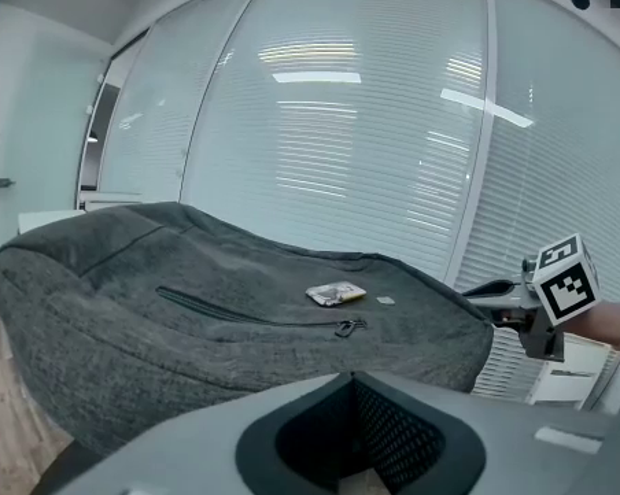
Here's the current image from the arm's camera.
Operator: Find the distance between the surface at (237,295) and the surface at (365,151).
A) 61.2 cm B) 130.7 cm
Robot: A) 61.2 cm
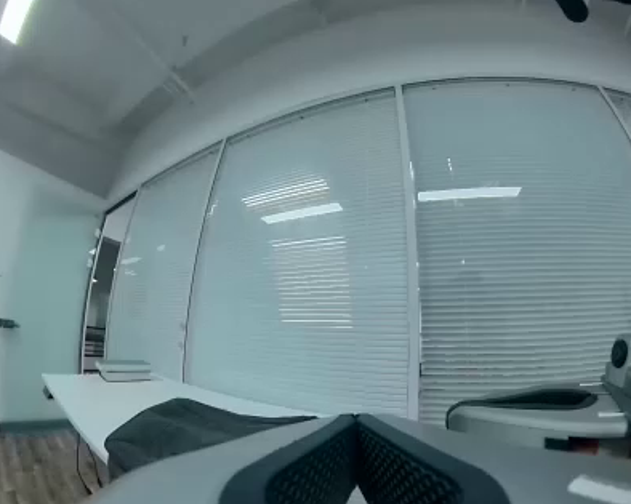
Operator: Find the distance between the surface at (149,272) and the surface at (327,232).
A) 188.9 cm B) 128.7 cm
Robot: B) 128.7 cm
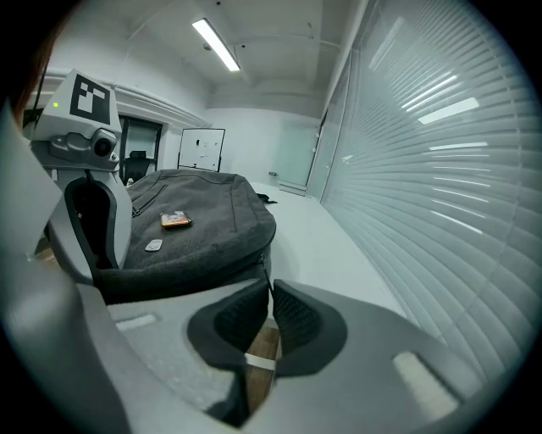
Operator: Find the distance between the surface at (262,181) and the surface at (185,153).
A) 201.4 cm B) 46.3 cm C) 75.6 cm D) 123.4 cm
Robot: A) 201.4 cm
